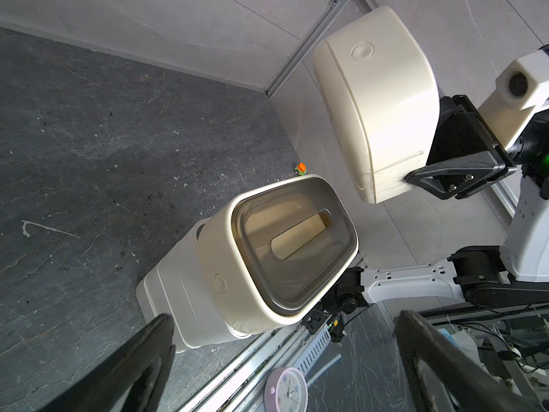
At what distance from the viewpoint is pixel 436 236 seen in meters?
0.716

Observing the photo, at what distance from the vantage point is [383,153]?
0.185 meters

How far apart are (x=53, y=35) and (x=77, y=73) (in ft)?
0.295

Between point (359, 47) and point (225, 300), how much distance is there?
0.736 ft

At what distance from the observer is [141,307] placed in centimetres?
39.1

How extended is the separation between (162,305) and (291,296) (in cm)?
21.8

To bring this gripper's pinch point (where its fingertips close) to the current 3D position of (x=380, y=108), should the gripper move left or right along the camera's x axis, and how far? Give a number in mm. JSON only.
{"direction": "right", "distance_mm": 72}

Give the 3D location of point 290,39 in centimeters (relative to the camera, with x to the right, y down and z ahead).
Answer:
(6.1, -57.3, 82.2)

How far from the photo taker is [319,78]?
19.2 centimetres

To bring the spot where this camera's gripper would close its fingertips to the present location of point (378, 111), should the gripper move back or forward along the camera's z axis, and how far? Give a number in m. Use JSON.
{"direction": "forward", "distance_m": 0.065}

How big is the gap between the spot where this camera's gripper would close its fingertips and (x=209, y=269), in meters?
0.133

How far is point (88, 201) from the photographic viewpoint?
0.412 m

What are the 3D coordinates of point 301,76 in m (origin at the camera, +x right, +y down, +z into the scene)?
(0.114, -0.496, 0.918)

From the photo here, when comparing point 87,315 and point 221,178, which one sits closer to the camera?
point 87,315

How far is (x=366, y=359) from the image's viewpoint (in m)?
0.676

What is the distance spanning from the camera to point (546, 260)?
0.337m

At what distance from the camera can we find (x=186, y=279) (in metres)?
0.269

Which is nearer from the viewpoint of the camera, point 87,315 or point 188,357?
point 87,315

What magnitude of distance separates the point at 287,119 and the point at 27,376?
96.0 cm

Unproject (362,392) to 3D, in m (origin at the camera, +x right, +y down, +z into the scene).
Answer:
(0.235, 0.459, 0.615)

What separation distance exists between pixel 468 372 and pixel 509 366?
969 mm

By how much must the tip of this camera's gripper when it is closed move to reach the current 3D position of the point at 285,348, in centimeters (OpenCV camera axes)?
(2.1, 25.1, 43.1)

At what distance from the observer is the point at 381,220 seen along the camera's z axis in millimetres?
818

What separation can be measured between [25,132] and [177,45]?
42.9 cm

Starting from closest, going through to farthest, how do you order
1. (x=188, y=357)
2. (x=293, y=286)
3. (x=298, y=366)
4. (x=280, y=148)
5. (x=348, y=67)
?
(x=348, y=67)
(x=293, y=286)
(x=188, y=357)
(x=298, y=366)
(x=280, y=148)

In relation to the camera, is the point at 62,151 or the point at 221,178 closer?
the point at 62,151

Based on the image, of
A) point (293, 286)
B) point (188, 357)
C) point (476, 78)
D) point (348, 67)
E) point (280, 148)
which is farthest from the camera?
point (280, 148)
